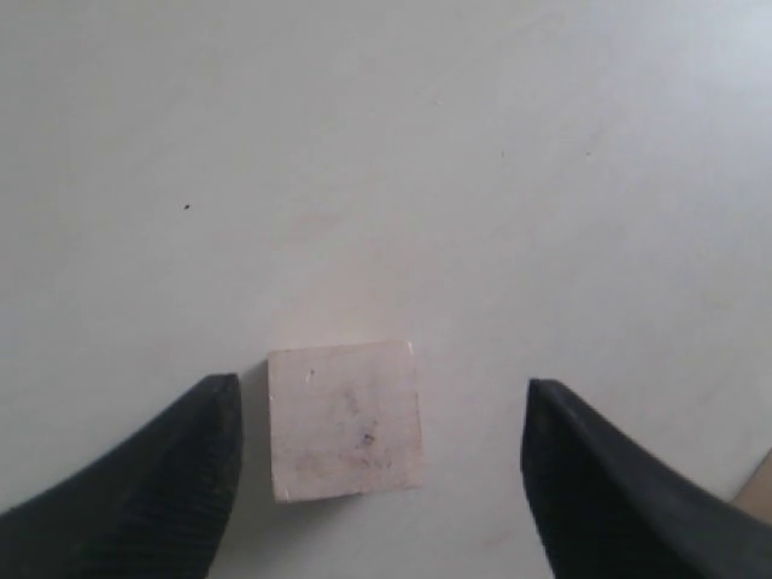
How wide is the tiny pale wood cube @ [344, 401] where the fingers would close on it?
[a] 78 mm
[b] 38 mm
[c] 19 mm
b
